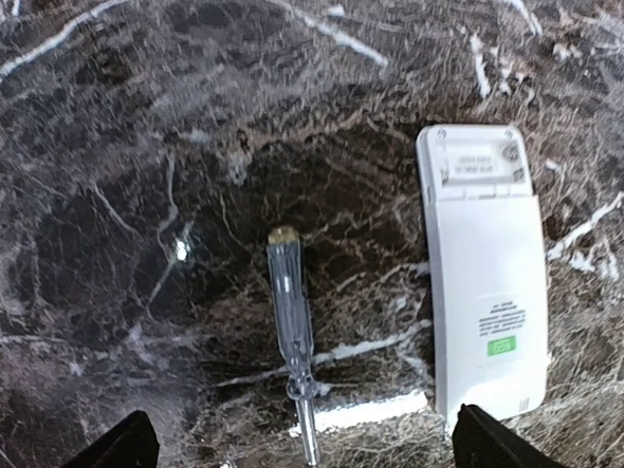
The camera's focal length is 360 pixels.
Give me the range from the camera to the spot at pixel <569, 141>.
167 millimeters
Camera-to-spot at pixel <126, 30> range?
165 millimeters
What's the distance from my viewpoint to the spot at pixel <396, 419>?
152 millimeters
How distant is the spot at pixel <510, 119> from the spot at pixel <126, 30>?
217 millimeters
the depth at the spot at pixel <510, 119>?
166 millimeters
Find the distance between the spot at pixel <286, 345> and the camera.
154 millimeters
